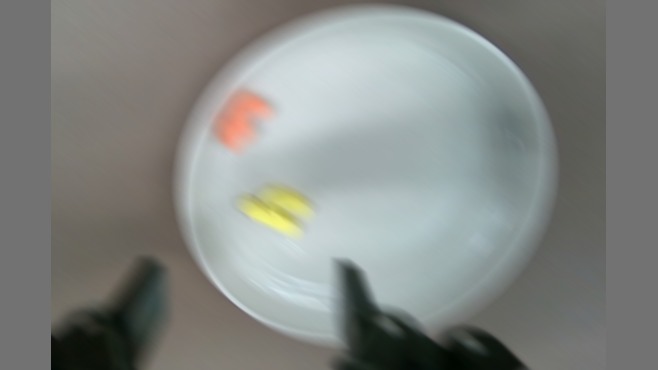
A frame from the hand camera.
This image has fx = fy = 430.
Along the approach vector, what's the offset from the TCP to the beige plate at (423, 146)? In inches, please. ~3.2 inches
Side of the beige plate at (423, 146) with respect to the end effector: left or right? Right
